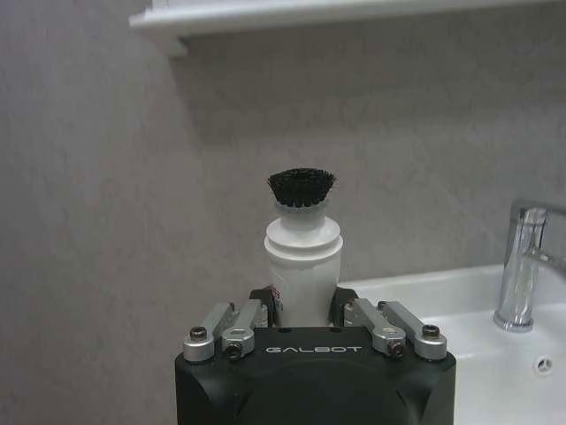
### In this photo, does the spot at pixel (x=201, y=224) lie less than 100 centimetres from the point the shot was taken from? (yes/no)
Yes

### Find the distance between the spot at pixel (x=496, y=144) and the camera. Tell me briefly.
Somewhere near 52.3 centimetres.

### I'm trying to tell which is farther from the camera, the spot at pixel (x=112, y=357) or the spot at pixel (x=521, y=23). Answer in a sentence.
That's the spot at pixel (x=112, y=357).

